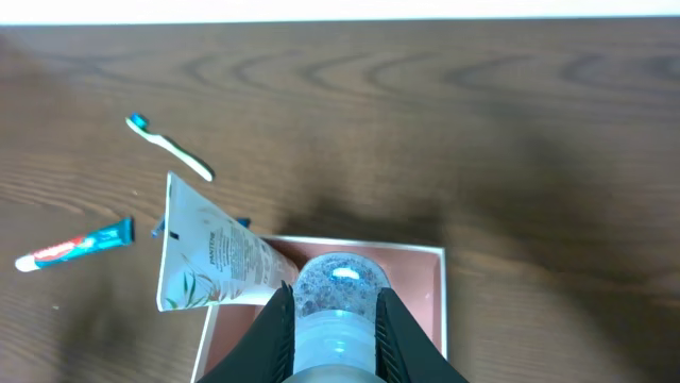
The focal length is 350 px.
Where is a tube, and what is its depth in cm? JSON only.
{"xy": [114, 235], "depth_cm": 43.4}
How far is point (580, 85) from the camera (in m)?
0.411
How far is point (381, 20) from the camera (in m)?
0.510
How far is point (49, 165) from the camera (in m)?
0.518
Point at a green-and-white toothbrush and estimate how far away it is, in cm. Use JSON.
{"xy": [138, 122], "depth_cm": 51.3}
